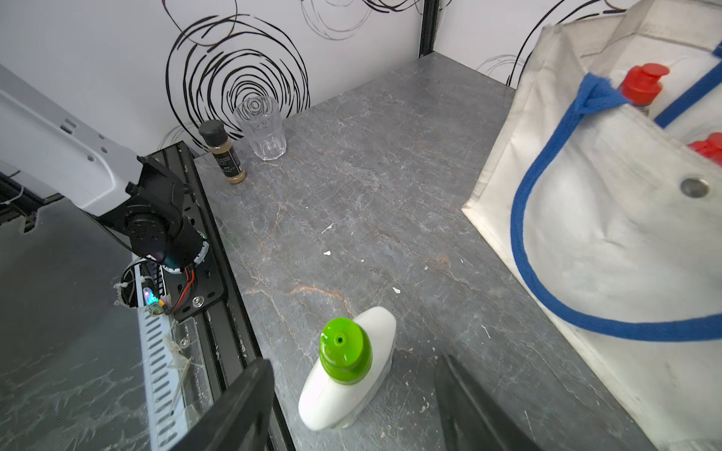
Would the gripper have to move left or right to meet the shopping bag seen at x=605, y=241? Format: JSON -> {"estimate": "right"}
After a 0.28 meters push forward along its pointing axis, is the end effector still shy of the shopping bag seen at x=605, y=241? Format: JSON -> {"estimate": false}
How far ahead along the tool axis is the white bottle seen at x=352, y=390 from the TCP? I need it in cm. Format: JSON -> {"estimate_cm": 3.3}
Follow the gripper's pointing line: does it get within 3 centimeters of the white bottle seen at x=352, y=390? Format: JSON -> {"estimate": false}
